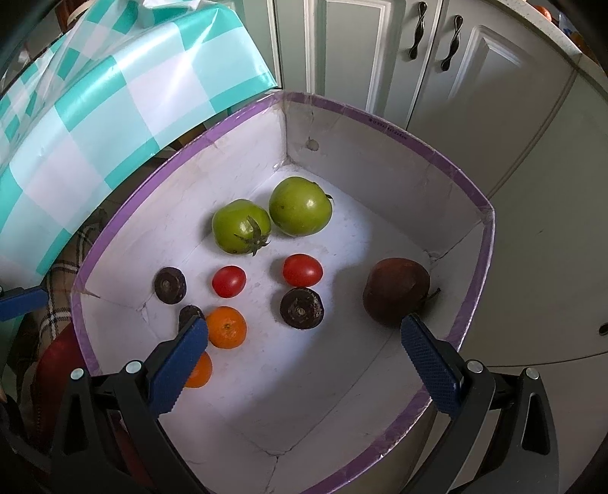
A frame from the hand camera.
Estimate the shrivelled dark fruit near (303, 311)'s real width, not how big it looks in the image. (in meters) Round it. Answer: 0.04 meters
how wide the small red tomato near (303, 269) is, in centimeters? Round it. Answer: 4 centimeters
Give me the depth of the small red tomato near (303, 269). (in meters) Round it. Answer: 0.21 meters
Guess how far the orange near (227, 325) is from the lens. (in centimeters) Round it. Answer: 19 centimeters
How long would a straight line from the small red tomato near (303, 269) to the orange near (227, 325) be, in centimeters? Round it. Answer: 8 centimeters
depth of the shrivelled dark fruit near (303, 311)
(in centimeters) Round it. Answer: 20 centimeters
